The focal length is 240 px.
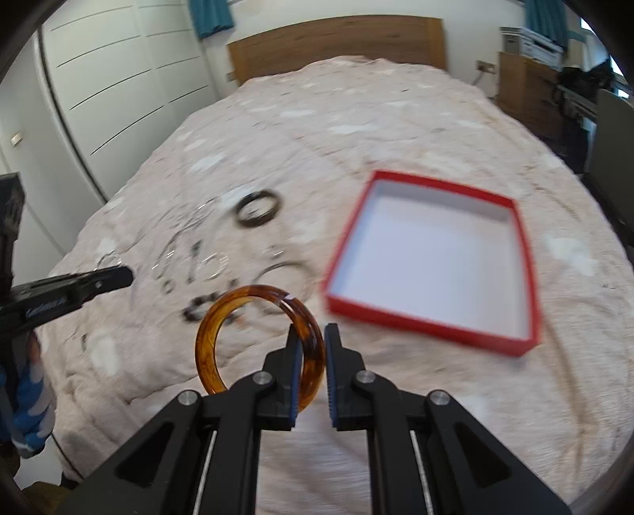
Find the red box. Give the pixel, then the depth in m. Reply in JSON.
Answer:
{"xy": [432, 261], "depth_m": 0.244}

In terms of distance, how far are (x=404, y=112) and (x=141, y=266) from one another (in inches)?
29.88

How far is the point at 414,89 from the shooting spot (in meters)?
0.752

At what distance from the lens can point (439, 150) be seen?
1.266 feet

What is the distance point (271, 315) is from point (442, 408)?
0.659ft

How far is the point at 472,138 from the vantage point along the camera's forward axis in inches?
16.57

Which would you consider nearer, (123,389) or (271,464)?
(271,464)

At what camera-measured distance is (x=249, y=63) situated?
1305 millimetres

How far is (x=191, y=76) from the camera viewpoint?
4.046 feet

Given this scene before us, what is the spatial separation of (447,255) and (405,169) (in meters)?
0.182

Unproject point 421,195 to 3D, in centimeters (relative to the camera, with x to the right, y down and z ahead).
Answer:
(14.5, -9.7, 29.7)

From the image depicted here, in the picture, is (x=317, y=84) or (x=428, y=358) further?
(x=317, y=84)

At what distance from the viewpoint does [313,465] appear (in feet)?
0.441

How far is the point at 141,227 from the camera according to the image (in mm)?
396

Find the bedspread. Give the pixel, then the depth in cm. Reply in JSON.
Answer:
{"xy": [396, 118], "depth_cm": 54.5}

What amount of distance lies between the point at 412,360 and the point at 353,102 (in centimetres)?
82.8

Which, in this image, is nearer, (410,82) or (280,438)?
(280,438)

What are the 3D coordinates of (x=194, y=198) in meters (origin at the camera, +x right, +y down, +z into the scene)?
(-0.233, -0.133, 0.421)

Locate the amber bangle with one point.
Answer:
(259,342)

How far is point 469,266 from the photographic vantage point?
0.229 m
